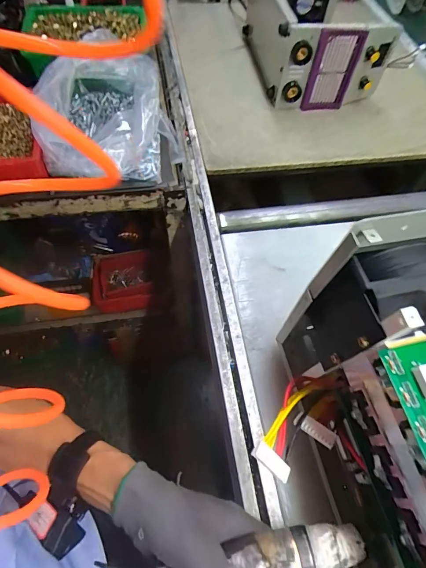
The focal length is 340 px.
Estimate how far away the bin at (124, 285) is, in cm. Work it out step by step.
Opposite edges: (122, 253), (122, 312)
True size ≈ 15.4 cm
Apparent size = 312 − 253 = 59 px
Depth = focal length × true size / apparent size = 340 × 15.4 / 59 = 88.7 cm
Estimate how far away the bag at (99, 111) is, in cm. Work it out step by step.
Opposite edges: (31, 125), (172, 125)
True size ≈ 24.7 cm
Apparent size = 172 − 31 = 141 px
Depth = focal length × true size / apparent size = 340 × 24.7 / 141 = 59.6 cm
